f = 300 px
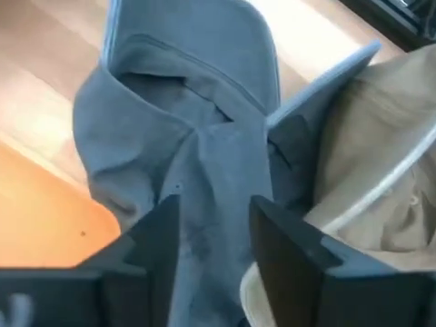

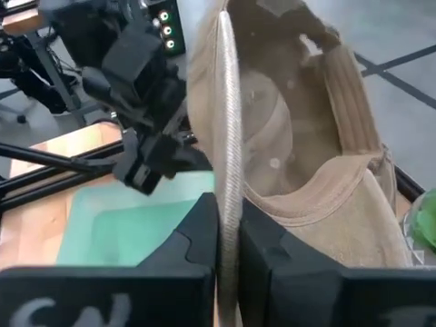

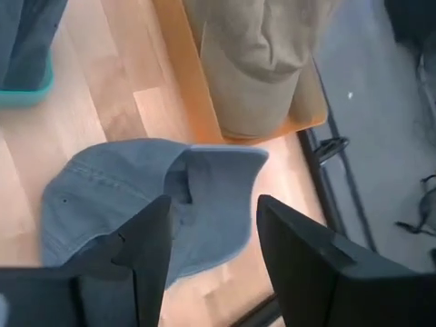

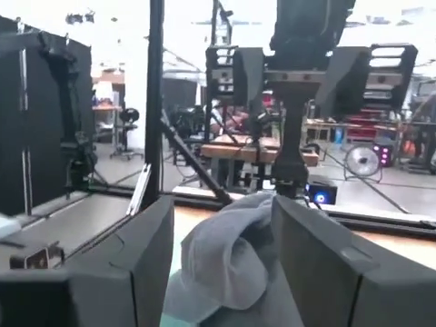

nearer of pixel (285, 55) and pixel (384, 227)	pixel (285, 55)
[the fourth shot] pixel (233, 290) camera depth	27.6 cm
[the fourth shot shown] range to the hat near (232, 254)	28.1 cm
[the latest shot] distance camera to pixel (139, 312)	7.2 cm
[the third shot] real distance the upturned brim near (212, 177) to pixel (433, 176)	261.9 cm
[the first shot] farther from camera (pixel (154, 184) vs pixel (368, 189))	pixel (154, 184)
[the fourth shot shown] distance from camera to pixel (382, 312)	5.6 cm
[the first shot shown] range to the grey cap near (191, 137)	17.8 cm
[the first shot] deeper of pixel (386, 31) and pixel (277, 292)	pixel (386, 31)
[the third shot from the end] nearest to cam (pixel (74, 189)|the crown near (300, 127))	the crown near (300, 127)
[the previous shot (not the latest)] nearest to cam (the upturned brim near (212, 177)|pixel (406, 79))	the upturned brim near (212, 177)
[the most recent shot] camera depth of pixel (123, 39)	438.2 cm
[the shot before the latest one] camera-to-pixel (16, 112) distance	27.1 cm
